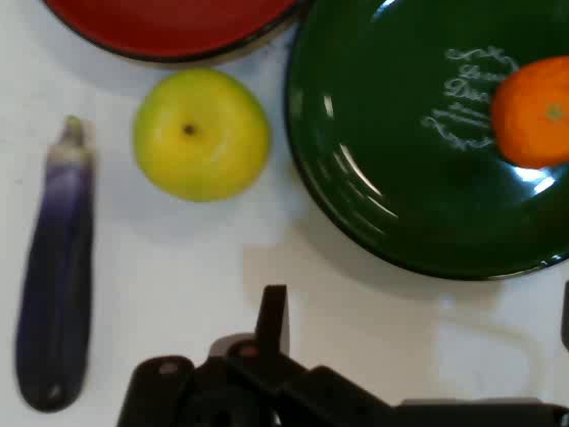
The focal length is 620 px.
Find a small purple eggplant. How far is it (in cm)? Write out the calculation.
Location: (56, 277)
Opposite edges: (46, 412), (70, 117)
Size in pixels = √((70 - 46)² + (412 - 117)²) = 296 px
Actual size ≈ 20.9 cm
Distance = focal length · actual size / size in pixels = 620 · 20.9 / 296 = 43.8 cm
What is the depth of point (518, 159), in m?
0.357
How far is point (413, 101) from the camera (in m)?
0.397
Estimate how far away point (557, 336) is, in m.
0.384
